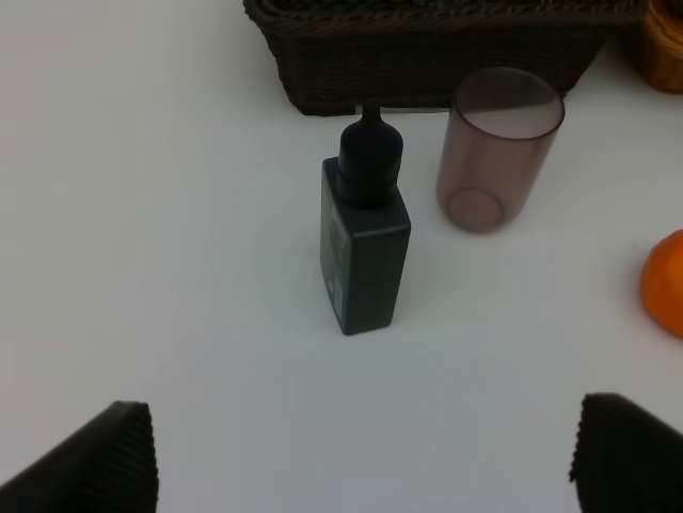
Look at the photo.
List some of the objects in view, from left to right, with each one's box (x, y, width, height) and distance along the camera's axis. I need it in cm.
1. dark brown wicker basket: [244, 0, 404, 115], 46.6 cm
2. black rectangular bottle: [320, 108, 91, 227], 33.4 cm
3. pink translucent cup: [436, 67, 129, 165], 41.4 cm

